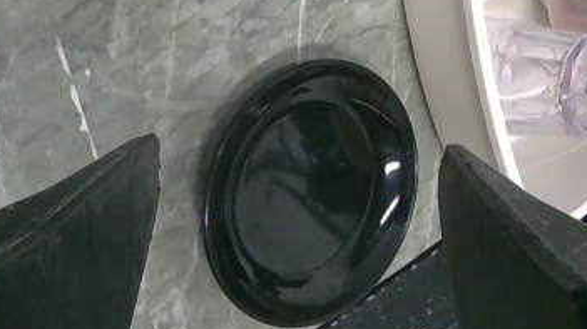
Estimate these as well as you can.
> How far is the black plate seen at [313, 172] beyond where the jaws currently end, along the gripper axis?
approx. 0.11 m
